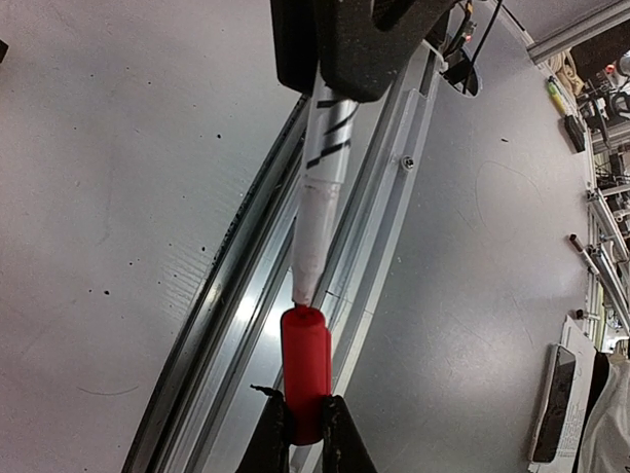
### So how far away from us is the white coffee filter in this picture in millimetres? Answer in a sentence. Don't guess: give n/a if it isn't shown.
n/a

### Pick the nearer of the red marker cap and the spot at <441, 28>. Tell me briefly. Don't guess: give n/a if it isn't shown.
Closer: the red marker cap

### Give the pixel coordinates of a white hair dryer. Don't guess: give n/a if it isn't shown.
n/a

